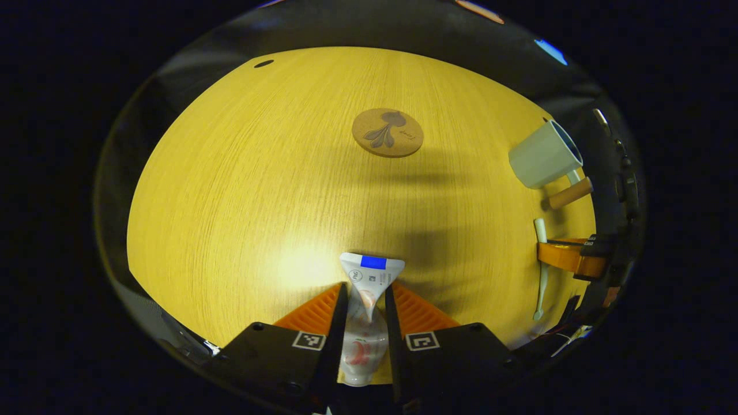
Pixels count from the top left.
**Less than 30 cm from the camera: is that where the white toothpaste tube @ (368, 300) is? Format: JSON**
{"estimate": true}

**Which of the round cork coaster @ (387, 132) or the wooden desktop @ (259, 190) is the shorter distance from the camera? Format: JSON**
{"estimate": "wooden desktop"}

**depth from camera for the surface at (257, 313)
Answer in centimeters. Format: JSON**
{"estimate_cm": 12.5}

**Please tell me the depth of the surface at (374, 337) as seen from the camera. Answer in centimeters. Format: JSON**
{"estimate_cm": 11.5}

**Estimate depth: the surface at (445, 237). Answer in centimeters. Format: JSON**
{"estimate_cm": 16.3}

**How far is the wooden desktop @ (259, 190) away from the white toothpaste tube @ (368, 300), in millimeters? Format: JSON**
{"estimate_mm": 147}

